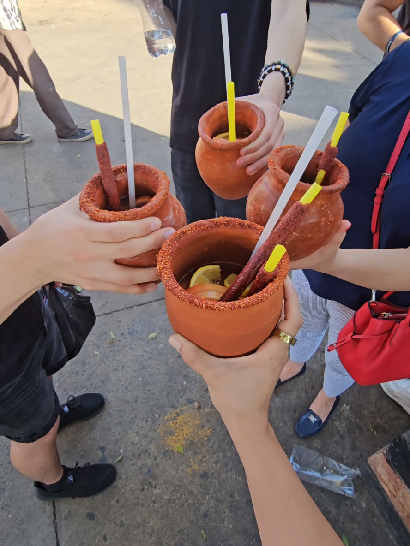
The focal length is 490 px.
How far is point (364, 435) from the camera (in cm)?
168.6
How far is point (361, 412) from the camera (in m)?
1.744
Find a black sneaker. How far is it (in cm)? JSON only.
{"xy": [77, 483], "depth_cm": 148.5}
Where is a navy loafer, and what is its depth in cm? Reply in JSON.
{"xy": [312, 422], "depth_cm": 167.5}
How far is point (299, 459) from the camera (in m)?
1.623
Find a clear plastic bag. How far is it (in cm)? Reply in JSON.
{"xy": [323, 471], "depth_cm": 159.1}
